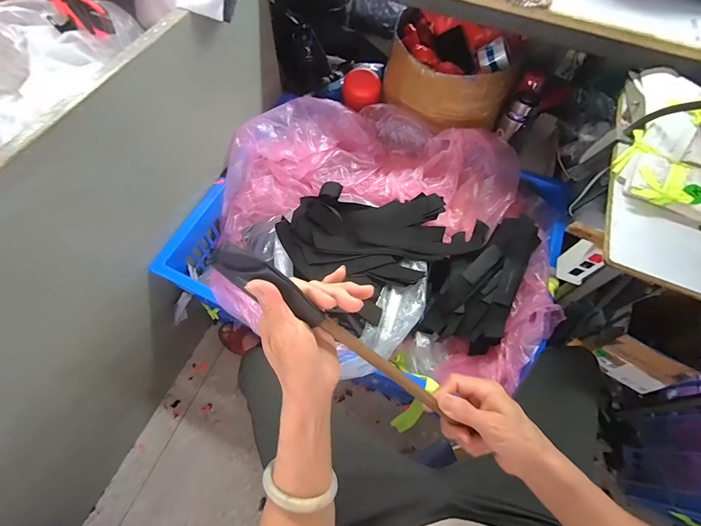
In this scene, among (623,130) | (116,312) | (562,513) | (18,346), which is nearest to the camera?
(562,513)

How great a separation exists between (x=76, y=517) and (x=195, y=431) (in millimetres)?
292

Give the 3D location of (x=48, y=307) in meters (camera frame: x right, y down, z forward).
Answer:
(-0.700, 0.102, 0.760)

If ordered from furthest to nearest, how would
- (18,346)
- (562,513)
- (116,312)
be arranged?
(116,312) > (18,346) > (562,513)

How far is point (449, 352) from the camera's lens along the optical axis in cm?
76.9

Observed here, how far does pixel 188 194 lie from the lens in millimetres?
1047

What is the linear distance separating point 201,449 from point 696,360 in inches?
51.18

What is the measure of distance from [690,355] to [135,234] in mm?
1504

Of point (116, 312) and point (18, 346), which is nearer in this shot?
point (18, 346)

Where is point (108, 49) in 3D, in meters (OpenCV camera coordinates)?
(-0.464, -0.408, 0.628)

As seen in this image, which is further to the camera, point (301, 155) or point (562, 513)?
point (301, 155)

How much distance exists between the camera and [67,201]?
76.8 cm

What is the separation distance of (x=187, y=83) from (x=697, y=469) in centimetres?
139.4

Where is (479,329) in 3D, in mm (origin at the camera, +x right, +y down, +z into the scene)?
(293, 150, 743)

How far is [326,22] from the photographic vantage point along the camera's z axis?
1357 mm

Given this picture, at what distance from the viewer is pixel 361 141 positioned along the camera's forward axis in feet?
2.846

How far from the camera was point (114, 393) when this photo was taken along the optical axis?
85.3 cm

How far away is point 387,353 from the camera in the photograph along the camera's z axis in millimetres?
641

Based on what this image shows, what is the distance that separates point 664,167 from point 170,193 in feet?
3.720

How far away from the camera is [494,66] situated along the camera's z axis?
0.804m

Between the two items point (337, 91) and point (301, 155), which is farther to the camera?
point (337, 91)

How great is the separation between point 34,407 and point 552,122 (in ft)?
4.938

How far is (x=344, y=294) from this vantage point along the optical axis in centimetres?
29.1
